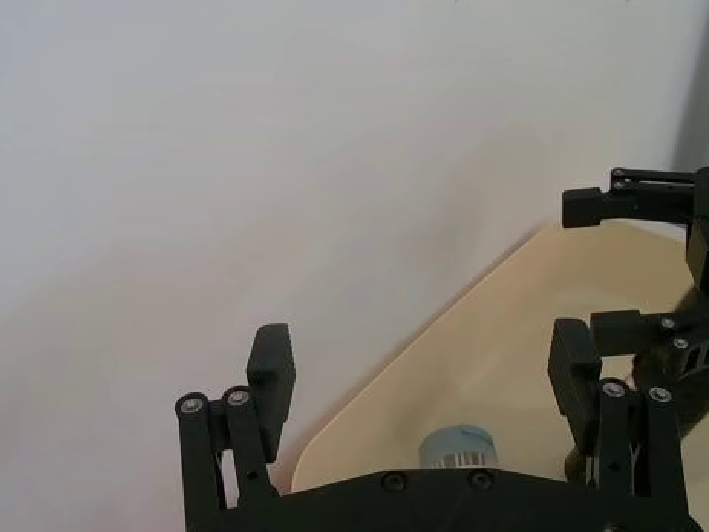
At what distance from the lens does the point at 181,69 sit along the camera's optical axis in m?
0.224

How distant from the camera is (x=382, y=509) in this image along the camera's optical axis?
111mm

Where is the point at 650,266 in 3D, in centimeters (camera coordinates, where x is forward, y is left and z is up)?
(47.1, -24.0, 0.0)

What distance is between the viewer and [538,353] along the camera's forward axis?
481mm

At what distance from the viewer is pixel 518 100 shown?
396 millimetres

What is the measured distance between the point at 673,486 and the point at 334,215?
0.714 ft

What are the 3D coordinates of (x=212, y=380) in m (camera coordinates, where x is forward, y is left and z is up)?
(0.290, 0.067, -0.055)

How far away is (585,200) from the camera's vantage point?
25.8cm

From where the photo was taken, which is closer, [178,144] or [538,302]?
[178,144]

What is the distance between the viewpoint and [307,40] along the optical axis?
258 mm

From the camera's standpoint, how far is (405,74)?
30.9cm

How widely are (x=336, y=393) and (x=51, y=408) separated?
0.174 metres

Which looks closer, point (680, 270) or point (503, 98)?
point (503, 98)

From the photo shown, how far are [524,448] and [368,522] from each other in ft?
1.094

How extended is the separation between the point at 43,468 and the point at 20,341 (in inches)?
2.24

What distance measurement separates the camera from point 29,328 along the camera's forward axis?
21.6 centimetres

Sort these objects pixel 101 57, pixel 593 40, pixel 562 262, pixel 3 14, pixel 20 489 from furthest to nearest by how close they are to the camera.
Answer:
1. pixel 562 262
2. pixel 593 40
3. pixel 20 489
4. pixel 101 57
5. pixel 3 14

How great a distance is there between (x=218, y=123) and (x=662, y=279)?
0.382 metres

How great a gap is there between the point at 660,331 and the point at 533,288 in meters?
0.303

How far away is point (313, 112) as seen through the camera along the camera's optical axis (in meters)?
0.276

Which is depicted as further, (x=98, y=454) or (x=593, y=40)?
(x=593, y=40)

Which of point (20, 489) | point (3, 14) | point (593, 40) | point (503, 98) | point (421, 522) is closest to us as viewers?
point (421, 522)

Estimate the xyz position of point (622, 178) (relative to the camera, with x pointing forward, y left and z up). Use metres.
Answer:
(0.253, -0.116, 0.038)
